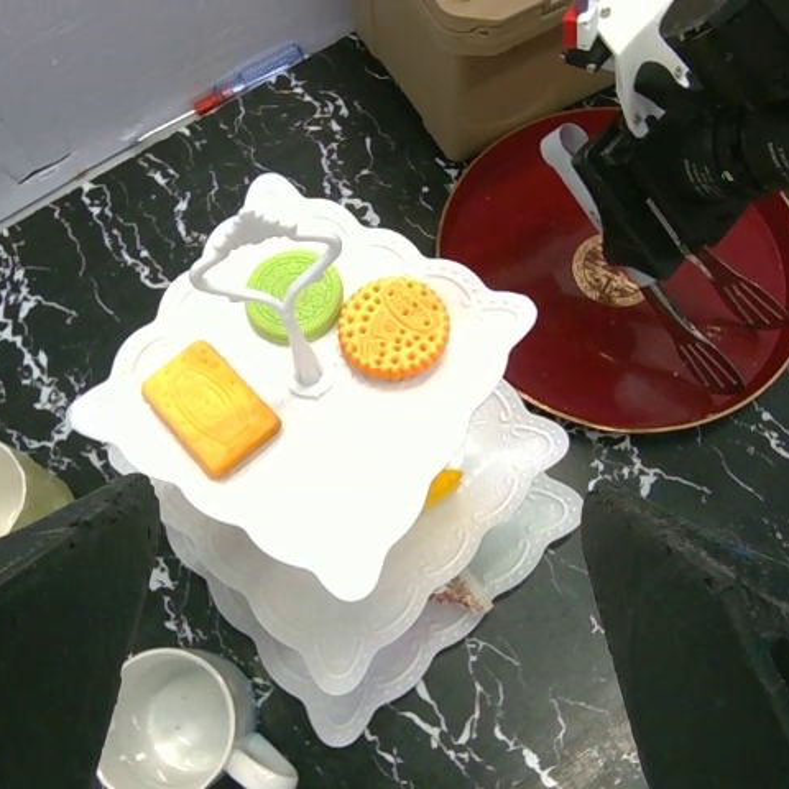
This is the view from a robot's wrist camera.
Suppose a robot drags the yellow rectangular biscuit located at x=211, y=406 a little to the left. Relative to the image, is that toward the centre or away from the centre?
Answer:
Away from the centre.
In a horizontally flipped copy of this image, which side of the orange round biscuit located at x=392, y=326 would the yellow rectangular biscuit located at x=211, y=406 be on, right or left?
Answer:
Right.
